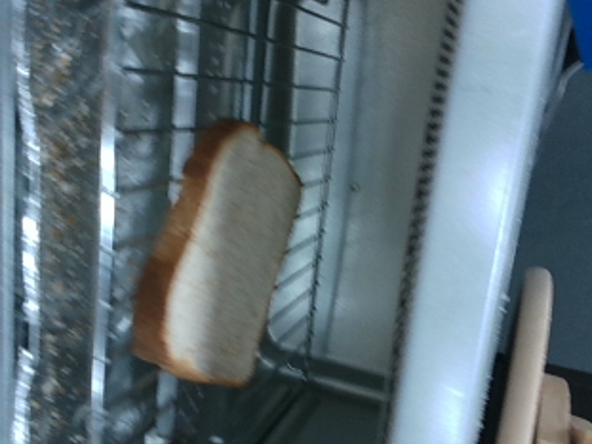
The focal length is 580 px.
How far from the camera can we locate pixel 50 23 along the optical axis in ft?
0.715

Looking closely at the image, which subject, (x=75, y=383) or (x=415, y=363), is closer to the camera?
(x=415, y=363)

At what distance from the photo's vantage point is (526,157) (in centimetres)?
16.0

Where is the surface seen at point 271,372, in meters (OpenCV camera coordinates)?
(-0.017, 0.105, 0.407)

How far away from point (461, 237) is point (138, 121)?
0.568 feet

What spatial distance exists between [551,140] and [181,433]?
34.2 cm

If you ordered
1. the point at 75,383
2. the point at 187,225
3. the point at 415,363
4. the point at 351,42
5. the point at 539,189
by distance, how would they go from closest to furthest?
the point at 415,363, the point at 187,225, the point at 75,383, the point at 351,42, the point at 539,189

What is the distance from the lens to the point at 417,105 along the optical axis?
369 mm

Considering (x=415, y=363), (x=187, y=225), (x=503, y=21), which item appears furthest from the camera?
(x=187, y=225)

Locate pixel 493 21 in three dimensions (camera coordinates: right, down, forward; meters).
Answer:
(0.050, -0.051, 0.149)

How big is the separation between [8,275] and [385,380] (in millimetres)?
270

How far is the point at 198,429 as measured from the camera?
0.334 metres

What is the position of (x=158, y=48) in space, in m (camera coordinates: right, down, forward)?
(-0.065, -0.082, 0.277)

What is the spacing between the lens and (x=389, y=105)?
0.374 m

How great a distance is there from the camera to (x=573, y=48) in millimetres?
214

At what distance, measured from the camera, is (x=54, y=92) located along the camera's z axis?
22.6cm

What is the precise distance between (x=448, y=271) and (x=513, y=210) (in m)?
0.025

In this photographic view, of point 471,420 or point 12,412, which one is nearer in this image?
point 471,420

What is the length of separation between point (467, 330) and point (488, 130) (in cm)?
5.7

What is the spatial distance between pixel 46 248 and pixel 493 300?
174mm

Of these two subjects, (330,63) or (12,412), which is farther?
(330,63)

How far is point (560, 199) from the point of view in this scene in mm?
453

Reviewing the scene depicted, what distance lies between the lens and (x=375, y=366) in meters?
0.407
